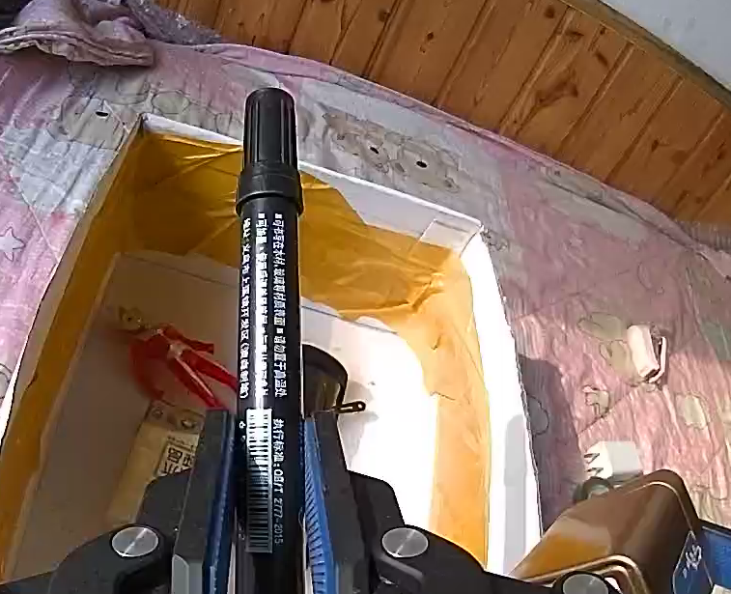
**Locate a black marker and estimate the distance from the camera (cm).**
(268,296), 12.6 centimetres

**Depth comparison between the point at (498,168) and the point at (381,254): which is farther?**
The point at (498,168).

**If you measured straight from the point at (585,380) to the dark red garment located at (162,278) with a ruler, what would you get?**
I can't answer that: there isn't a dark red garment in the photo.

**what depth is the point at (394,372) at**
43.0 centimetres.

